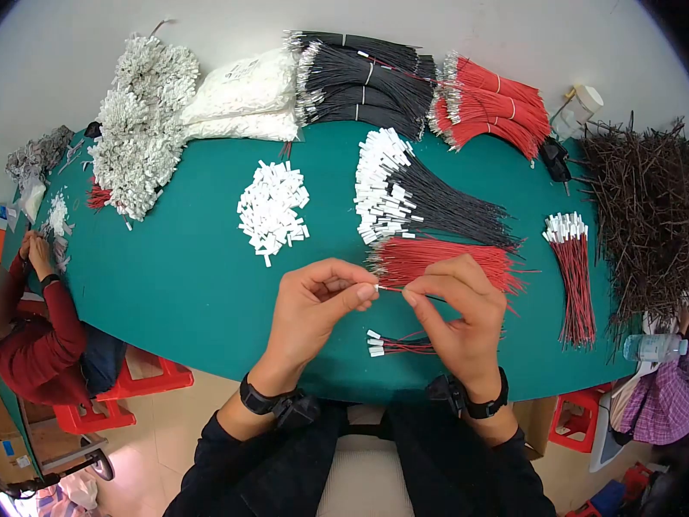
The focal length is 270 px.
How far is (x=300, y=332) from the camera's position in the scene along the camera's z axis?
0.233 m

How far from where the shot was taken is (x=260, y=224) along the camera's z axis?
1.321ft

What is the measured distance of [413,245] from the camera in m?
0.391

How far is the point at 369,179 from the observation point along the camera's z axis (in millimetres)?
392

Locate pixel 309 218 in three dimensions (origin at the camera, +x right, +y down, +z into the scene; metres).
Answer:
(-0.053, -0.062, 0.406)

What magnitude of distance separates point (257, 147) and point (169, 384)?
3.655 ft

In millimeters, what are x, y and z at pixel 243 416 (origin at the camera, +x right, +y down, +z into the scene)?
(-121, 194, 266)

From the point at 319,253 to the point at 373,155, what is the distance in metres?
0.177

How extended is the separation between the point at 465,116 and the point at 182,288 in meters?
0.568

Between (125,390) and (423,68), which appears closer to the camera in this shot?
(423,68)

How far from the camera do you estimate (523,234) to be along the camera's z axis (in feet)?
1.288

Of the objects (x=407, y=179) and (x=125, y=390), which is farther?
(x=125, y=390)

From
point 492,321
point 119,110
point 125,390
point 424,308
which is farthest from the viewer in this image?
point 125,390

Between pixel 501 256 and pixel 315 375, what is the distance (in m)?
0.353

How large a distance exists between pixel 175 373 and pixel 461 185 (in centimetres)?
133.1

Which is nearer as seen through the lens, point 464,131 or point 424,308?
point 424,308

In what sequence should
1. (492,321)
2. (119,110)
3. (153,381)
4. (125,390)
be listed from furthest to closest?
(153,381)
(125,390)
(119,110)
(492,321)

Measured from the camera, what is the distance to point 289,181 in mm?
416

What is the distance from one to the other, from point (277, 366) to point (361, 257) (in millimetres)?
209

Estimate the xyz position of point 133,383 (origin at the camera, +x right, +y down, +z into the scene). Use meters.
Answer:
(-0.839, 0.505, 0.722)

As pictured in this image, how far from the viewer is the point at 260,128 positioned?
15.86 inches

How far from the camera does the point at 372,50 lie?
0.360 metres

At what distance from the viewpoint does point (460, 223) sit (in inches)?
15.47
